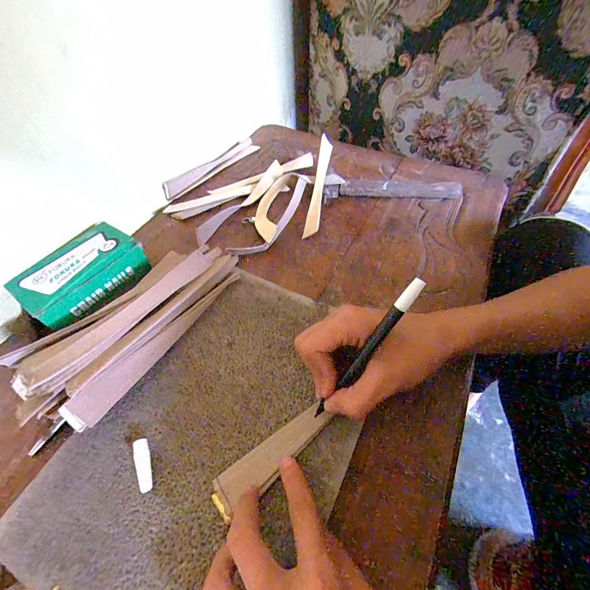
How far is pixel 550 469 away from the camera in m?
0.363

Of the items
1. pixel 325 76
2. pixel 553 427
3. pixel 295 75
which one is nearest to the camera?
pixel 553 427

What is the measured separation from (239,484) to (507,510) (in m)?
0.607

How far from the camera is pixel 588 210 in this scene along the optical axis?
3.558ft

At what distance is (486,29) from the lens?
385 mm

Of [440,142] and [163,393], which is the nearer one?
[163,393]

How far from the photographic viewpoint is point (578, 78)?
0.376 m

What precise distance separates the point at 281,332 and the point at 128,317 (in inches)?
5.71

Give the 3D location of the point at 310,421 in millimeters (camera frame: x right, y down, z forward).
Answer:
(13, 106, 248)

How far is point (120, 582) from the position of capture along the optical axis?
19.7 cm

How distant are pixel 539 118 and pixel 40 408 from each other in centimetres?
67.5

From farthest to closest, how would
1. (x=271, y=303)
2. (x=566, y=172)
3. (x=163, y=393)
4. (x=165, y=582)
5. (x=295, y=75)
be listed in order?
(x=295, y=75)
(x=566, y=172)
(x=271, y=303)
(x=163, y=393)
(x=165, y=582)

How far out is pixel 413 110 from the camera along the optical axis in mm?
502

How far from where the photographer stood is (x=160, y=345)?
11.30 inches

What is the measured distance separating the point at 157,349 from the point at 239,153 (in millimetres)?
402

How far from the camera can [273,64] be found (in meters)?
0.638

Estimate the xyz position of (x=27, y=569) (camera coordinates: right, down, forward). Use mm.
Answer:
(-181, 186, 201)

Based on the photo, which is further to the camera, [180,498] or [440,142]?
[440,142]

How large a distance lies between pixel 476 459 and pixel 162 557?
0.644m

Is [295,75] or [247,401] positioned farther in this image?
[295,75]

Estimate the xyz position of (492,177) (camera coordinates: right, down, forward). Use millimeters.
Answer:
(328, -195, 493)

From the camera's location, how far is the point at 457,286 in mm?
361

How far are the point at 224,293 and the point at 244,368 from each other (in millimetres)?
94
